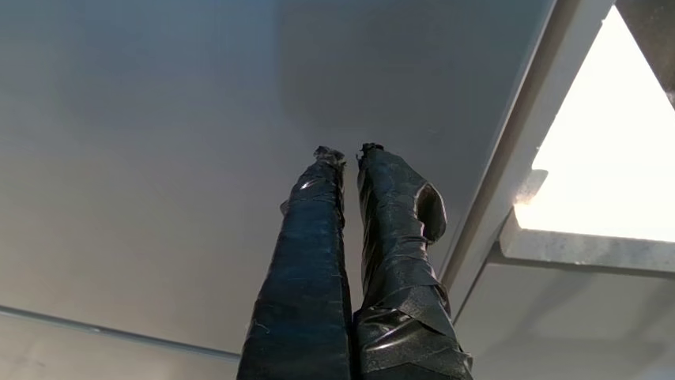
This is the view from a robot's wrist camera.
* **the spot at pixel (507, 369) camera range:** 63.5 centimetres.
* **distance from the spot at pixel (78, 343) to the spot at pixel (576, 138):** 47.1 centimetres.
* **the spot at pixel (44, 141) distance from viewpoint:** 22.9 centimetres.
